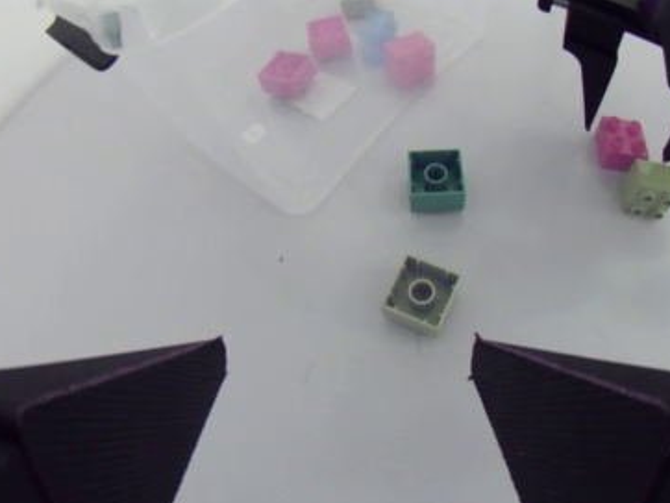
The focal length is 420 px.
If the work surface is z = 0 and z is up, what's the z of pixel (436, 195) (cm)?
Roughly 2.1 centimetres

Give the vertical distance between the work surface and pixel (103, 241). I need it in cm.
Roughly 0.0 centimetres

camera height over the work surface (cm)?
Roughly 22.0 centimetres

